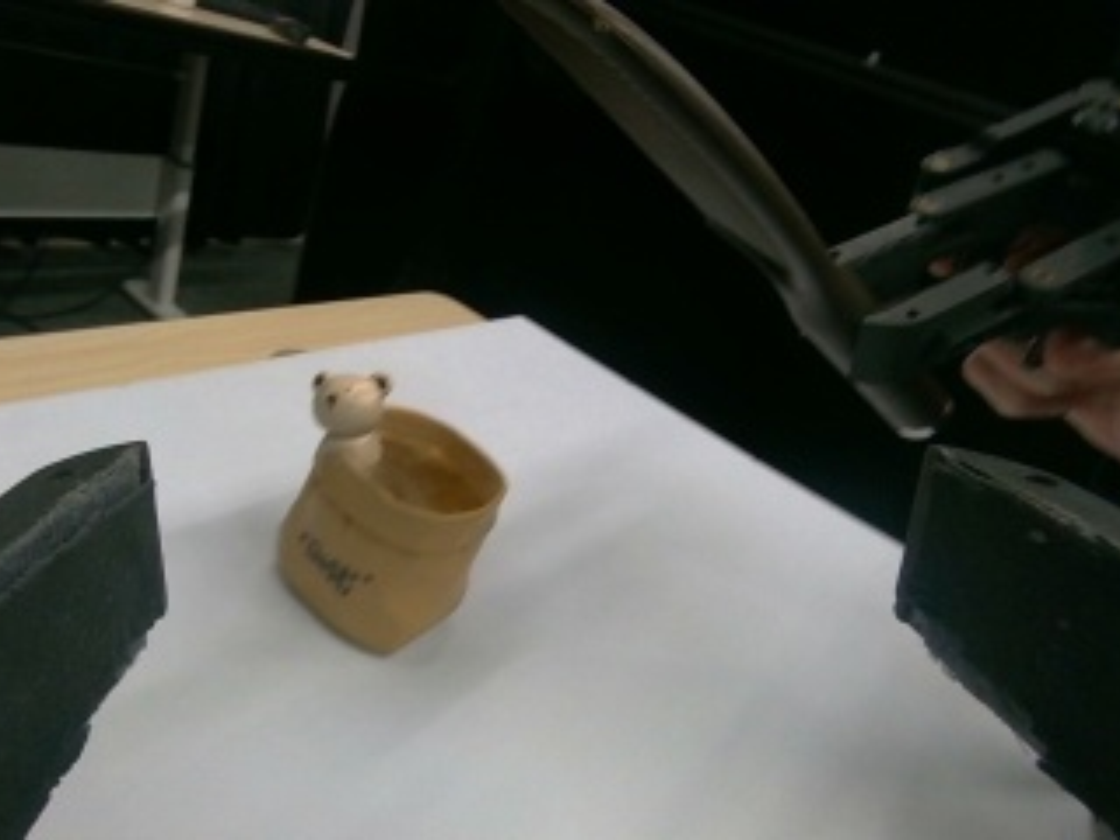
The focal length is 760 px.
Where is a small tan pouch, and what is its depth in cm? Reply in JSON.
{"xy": [386, 526], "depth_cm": 28.5}
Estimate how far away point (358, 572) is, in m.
0.297
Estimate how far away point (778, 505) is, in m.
0.549
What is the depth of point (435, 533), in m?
0.284
